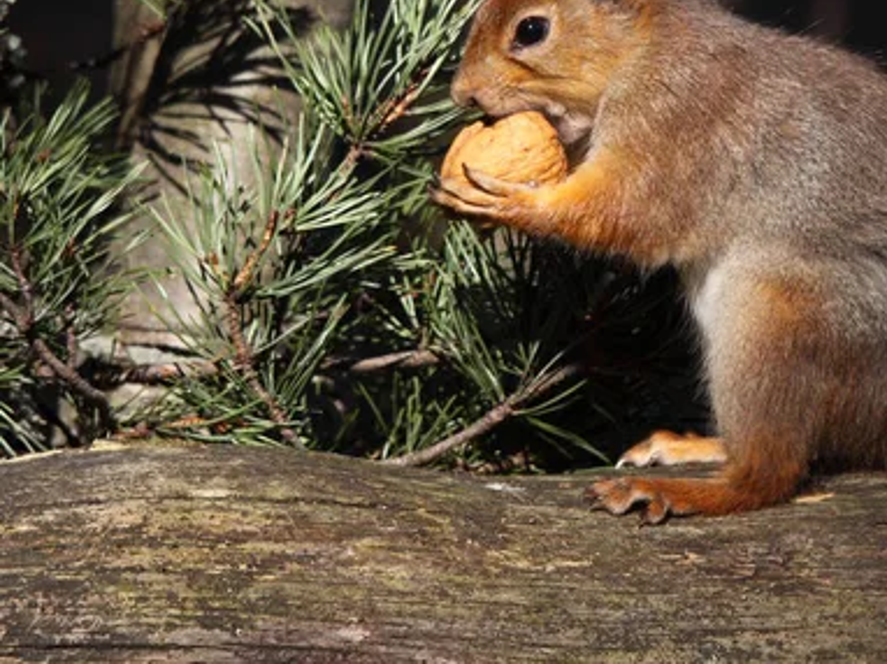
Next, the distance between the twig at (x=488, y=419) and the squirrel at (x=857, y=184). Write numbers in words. thirteen centimetres
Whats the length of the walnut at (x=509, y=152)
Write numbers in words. four centimetres
